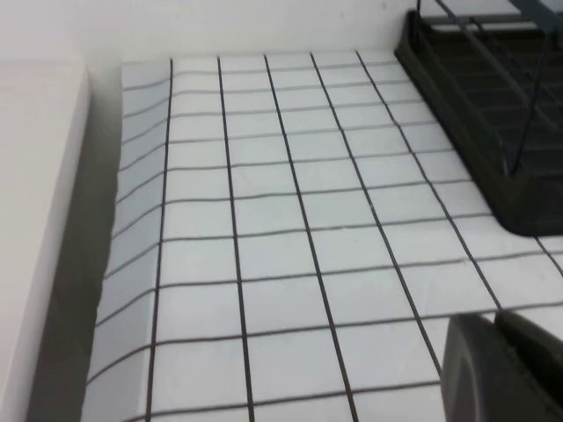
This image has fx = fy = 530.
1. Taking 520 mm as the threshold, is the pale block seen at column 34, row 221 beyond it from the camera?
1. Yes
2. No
2
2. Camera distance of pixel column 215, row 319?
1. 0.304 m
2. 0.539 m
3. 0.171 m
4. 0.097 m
1
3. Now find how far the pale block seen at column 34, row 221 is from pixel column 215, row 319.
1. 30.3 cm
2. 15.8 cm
2
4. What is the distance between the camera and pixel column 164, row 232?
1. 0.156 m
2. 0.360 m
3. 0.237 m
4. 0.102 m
2
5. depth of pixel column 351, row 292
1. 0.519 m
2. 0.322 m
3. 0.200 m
2
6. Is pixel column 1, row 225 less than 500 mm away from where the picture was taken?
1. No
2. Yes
2
